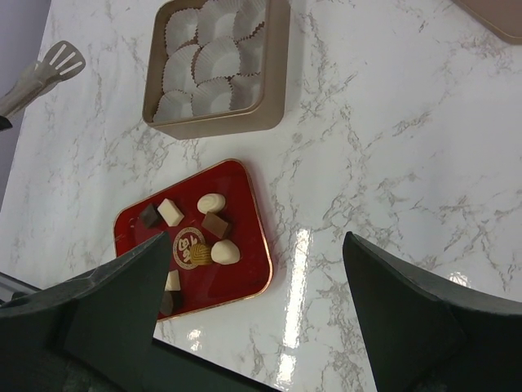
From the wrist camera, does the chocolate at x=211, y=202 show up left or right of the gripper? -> left
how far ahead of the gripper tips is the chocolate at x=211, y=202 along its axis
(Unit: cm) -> 17.7 cm
